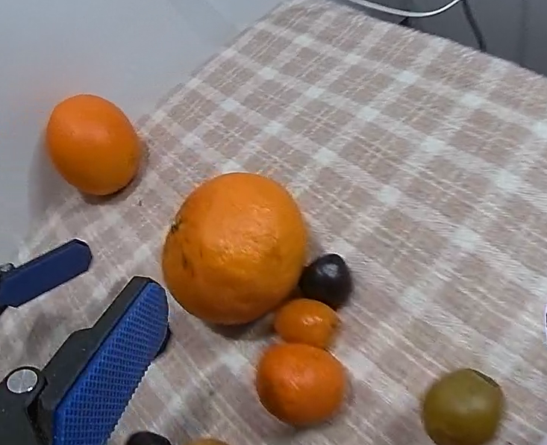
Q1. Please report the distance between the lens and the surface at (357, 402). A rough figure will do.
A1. 0.19 meters

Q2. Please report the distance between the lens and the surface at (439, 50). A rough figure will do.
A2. 0.27 meters

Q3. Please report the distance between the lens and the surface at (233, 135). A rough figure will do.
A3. 0.31 meters

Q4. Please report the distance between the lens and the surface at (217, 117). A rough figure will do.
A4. 0.32 meters

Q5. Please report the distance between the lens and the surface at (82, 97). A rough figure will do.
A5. 0.30 meters

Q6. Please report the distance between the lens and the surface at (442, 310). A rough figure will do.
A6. 0.19 meters

